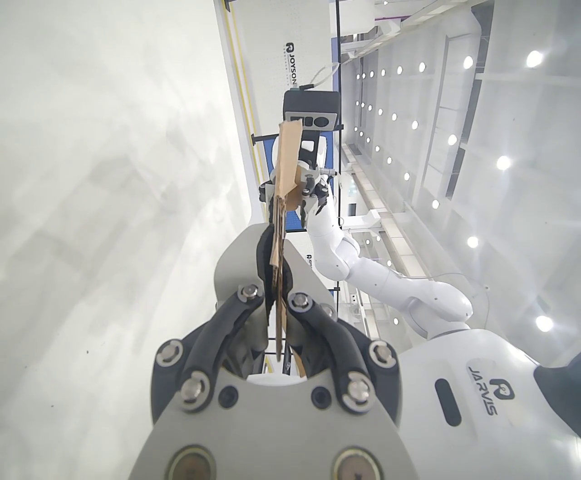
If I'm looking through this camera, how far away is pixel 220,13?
~1.97 m
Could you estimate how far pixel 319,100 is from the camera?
~0.25 m
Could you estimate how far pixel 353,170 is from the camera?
~6.57 m
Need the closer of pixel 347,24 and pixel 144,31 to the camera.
Pixel 144,31
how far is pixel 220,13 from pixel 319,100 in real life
~2.77 m
